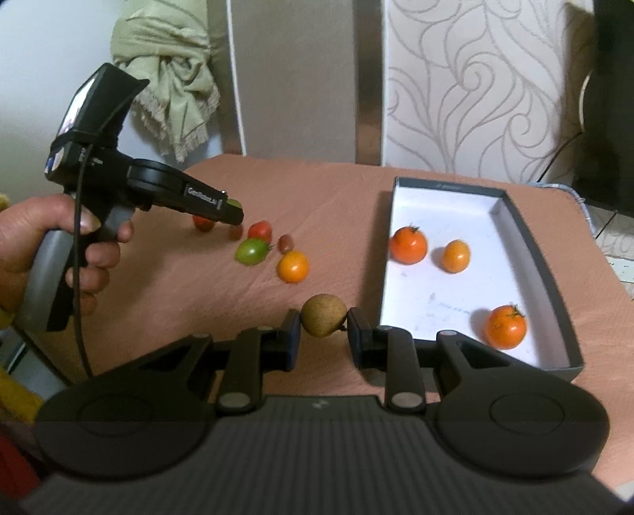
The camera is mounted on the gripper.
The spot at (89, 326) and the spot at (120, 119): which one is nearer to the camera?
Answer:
spot at (120, 119)
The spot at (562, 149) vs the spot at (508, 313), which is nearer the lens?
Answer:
spot at (508, 313)
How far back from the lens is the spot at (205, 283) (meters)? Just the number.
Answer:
0.301
